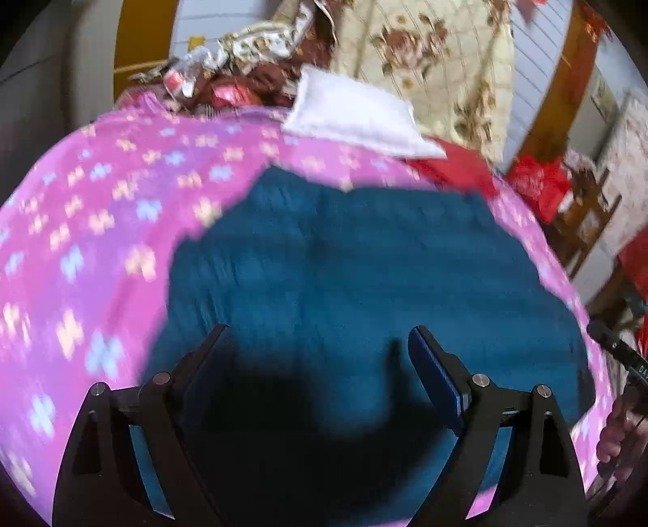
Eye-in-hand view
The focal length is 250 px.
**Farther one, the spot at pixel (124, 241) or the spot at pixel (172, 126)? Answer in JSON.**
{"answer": "spot at pixel (172, 126)"}

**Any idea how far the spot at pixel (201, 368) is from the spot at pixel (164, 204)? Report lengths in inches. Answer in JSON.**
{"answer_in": 10.7}

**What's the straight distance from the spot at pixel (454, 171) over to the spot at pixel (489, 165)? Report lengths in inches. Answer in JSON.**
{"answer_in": 14.2}

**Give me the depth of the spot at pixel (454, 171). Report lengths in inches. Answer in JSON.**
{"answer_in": 21.9}

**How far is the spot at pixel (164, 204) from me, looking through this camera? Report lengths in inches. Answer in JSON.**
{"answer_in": 10.5}

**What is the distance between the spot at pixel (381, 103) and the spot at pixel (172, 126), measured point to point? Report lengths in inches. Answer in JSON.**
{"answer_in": 22.7}

